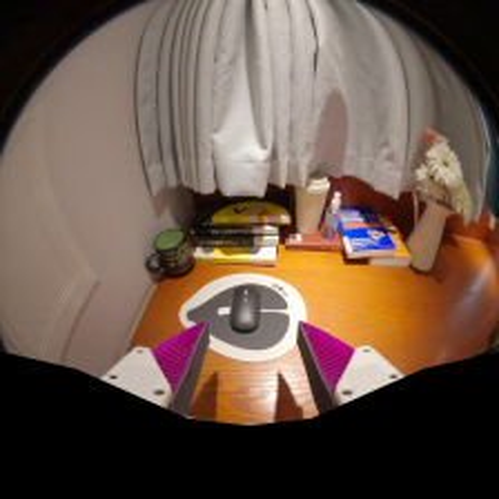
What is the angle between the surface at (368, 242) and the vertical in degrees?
83
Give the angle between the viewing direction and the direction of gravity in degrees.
49
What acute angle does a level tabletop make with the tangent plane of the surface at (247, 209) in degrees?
3
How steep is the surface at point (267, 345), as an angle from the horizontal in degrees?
0
